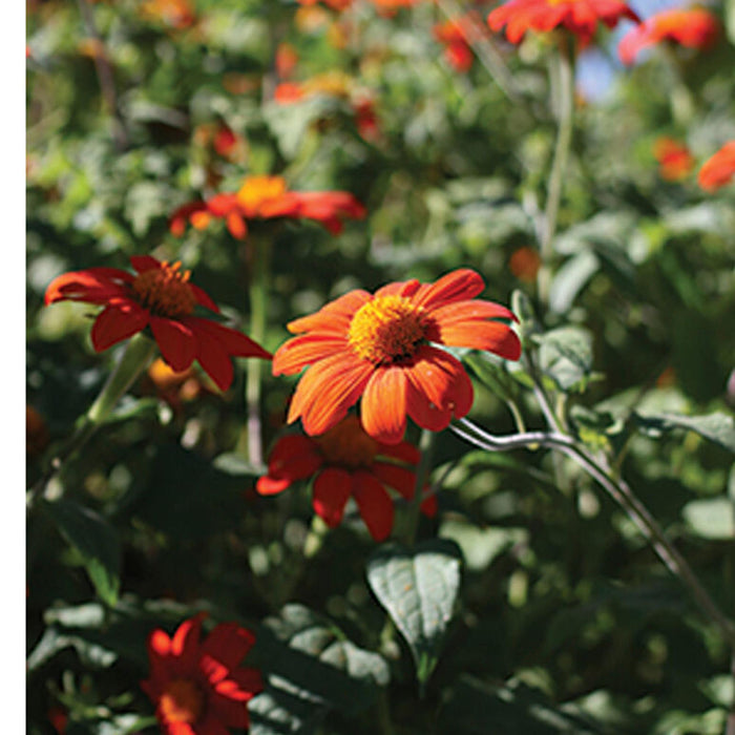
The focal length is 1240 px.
The green leaf near column 418, row 594 and the red flower near column 393, row 355 sit about 7.1 cm from each other.
The length of the red flower near column 393, row 355 is about 7.2 cm.
The true width of the flower disc floret near column 387, row 330 is 2.3 cm.
The real-world distance between the green stem near column 557, row 165 and the flower disc floret near column 387, row 330 is approximately 20.0 cm.
Depth comparison of the green stem near column 557, row 165 and the green leaf near column 418, row 594: the farther is the green stem.
